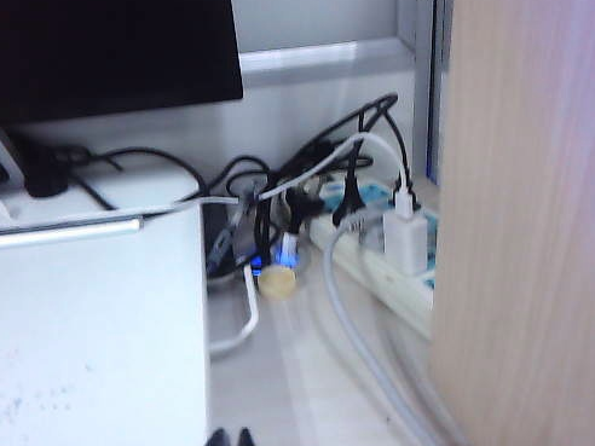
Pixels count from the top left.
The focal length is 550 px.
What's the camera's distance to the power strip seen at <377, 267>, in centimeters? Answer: Roughly 43.0 cm from the viewpoint.
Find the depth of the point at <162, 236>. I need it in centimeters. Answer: The point at <162, 236> sits about 44.2 cm away.
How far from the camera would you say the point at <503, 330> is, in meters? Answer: It's about 0.261 m away.
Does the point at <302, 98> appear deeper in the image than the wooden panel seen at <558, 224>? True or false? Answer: True.
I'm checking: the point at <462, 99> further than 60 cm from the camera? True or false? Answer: False.
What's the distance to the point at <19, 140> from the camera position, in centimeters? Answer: It's about 54.1 cm away.
